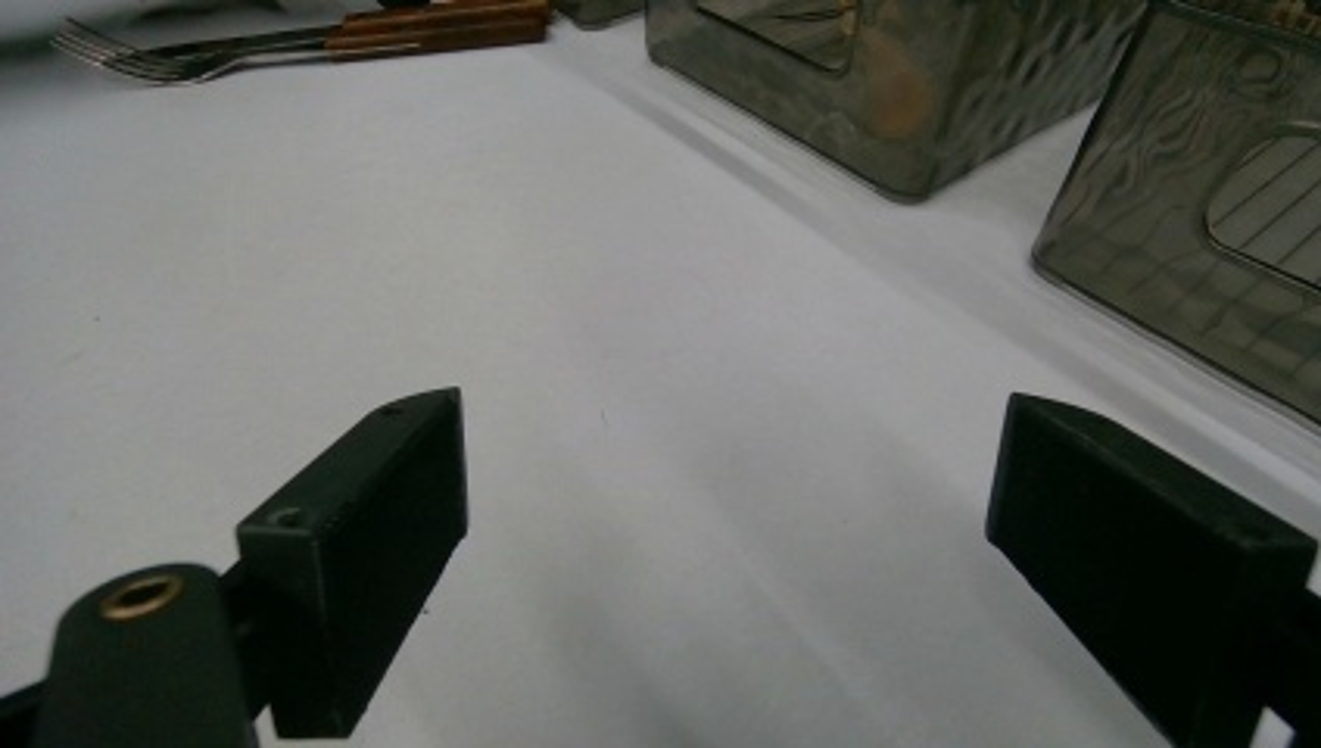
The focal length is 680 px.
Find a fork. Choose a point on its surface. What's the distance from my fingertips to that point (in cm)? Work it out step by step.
Where the fingertips would meet: at (713, 413), depth ≈ 11.2 cm
Fork: at (204, 57), depth ≈ 30.4 cm
Forward = object depth - fingertip depth = 30.4 - 11.2 = 19.2 cm
Right of the fingertips ≈ -21.6 cm
Down from the fingertips ≈ -15.0 cm
Distance = √(forward² + right² + down²) = √(19.2² + (-21.6)² + (-15.0)²) = 32.6 cm
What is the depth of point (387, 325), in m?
0.195
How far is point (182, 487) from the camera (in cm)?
16.1
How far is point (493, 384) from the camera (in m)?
0.179
